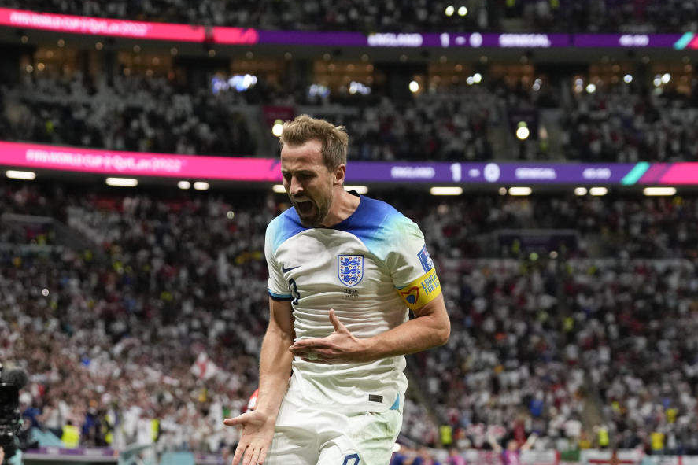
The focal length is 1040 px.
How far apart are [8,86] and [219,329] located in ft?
43.8

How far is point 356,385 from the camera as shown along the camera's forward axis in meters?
4.57

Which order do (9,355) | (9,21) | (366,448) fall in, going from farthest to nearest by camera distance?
(9,21) → (9,355) → (366,448)

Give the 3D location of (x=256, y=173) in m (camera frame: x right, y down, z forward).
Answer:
(-3.21, -2.05, 36.31)

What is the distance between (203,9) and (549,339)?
59.0 ft

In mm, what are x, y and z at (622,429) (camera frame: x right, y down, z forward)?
(6685, 4817, 25645)

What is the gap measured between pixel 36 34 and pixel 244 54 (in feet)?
27.1

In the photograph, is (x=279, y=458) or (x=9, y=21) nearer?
(x=279, y=458)

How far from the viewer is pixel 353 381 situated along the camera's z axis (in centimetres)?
456

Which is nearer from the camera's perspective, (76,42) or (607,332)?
(607,332)

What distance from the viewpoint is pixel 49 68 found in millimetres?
39654

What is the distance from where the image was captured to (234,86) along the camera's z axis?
41.4m

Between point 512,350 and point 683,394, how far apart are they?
4.68 meters

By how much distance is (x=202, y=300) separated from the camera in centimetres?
3051

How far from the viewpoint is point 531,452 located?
1910 cm

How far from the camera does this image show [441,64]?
43189 mm

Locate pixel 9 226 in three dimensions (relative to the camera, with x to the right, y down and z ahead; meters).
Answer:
(-10.11, -0.16, 30.98)

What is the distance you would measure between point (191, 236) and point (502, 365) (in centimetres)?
1111

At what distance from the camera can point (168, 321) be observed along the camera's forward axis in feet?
95.1

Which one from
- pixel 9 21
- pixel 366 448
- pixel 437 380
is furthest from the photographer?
pixel 9 21

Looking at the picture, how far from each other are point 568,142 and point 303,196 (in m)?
35.8

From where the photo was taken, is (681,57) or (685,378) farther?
(681,57)

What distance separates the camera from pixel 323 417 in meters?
4.51
